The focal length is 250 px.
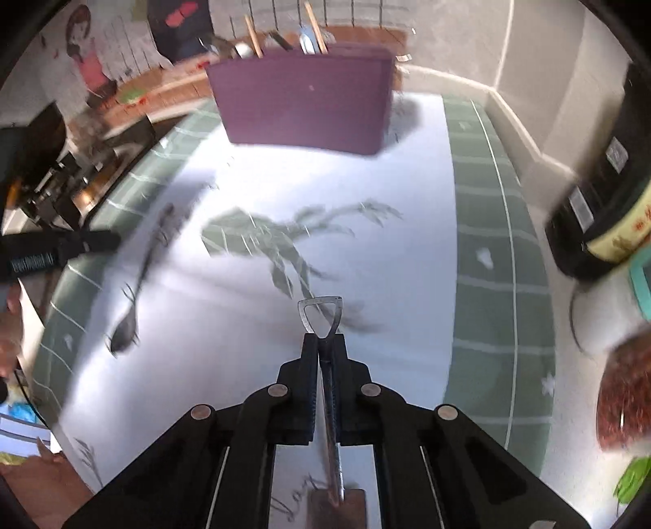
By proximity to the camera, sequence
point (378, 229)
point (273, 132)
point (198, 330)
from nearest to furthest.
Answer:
point (198, 330) → point (378, 229) → point (273, 132)

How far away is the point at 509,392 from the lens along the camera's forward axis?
0.111 meters

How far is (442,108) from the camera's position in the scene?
26.2cm

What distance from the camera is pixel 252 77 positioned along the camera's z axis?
6.74 inches

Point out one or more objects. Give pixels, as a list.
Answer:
- shovel-shaped spoon (328, 366)

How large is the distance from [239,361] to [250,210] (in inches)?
4.92

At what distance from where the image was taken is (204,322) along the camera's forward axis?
155 millimetres

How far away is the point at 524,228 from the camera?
6.23 inches

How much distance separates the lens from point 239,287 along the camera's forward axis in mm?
168

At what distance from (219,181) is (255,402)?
22.4 centimetres

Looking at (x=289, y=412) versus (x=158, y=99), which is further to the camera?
(x=158, y=99)

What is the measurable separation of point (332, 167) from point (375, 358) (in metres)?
0.173

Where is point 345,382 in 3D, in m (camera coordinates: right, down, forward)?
(0.007, 0.037, 0.082)

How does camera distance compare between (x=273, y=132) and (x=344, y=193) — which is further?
(x=273, y=132)

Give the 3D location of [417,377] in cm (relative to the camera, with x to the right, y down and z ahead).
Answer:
(5.4, 5.9, 13.1)

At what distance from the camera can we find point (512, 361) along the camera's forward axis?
12.0 cm

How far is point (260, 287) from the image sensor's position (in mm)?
166

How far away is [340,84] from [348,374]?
21.1 centimetres
